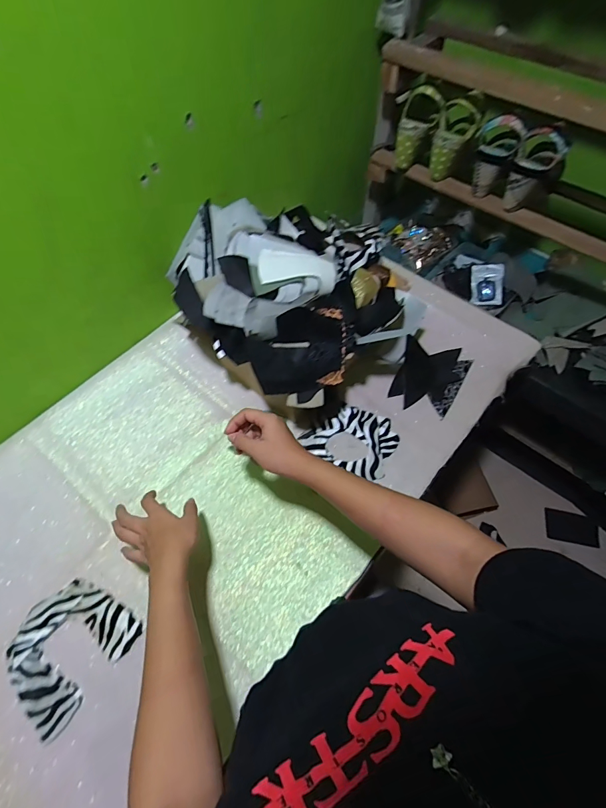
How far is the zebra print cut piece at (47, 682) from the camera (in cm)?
51.4
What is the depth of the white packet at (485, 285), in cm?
92.7
